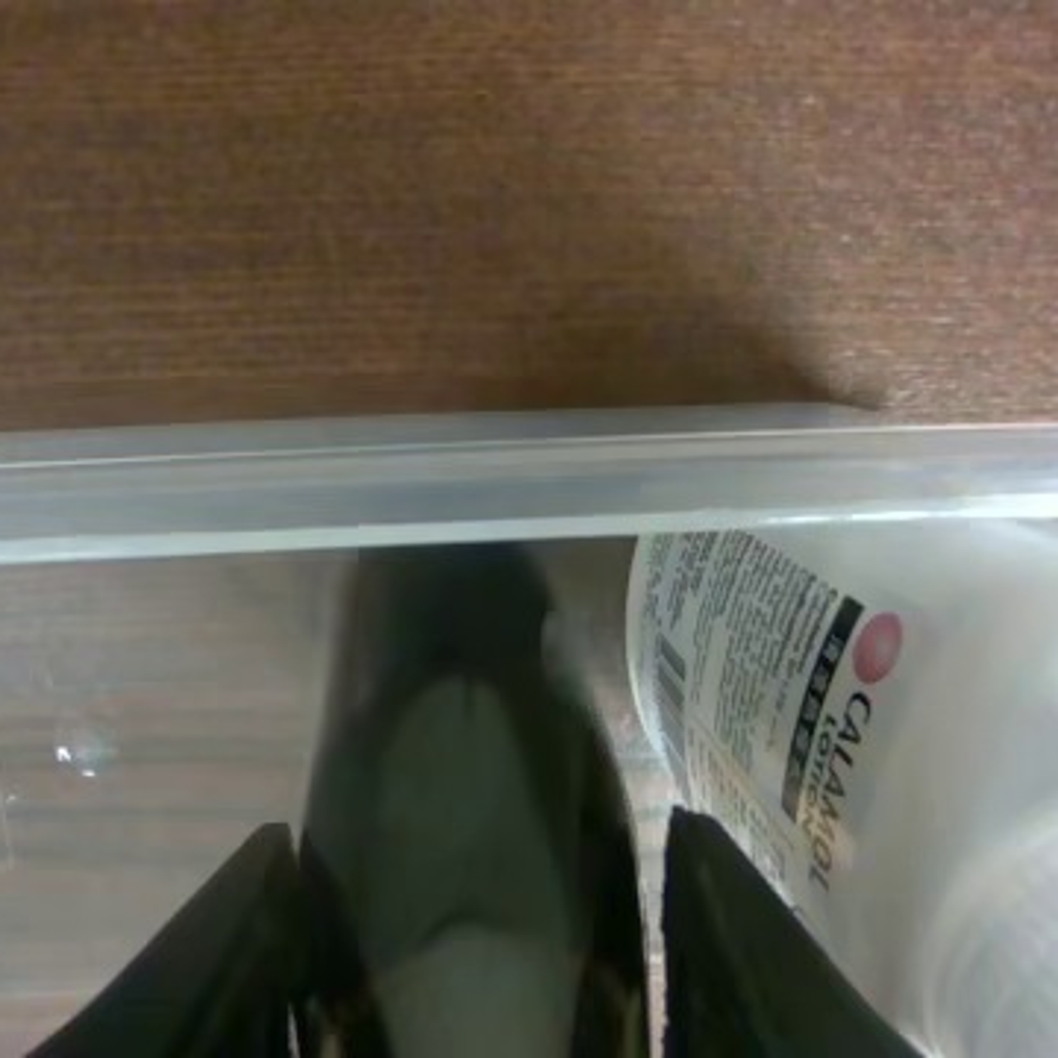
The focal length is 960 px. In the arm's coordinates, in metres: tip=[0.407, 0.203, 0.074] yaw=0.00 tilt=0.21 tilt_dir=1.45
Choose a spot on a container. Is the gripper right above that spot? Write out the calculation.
Container: pixel (19, 612)
Spot straight below the gripper: (442, 875)
Error right in the picture ≈ -0.076 m
Error up in the picture ≈ 0.001 m
Picture right, in the arm's axes = (cos(yaw), sin(yaw)) = (cos(0.00), sin(0.00)) = (1.000, 0.000)
Picture up, in the arm's axes = (-sin(yaw), cos(yaw)) = (0.000, 1.000)
Move = error right · picture right + error up · picture up = -0.076 · (1.000, 0.000) + 0.001 · (0.000, 1.000) = (-0.076, 0.001) m
Target = tip + move = (0.407, 0.203) + (-0.076, 0.001) = (0.331, 0.204) m
Distance to move = √((-0.076)² + 0.001²) = 0.076 m
Lined up (within 0.02 m)? 0.076 ≥ 0.02, so no
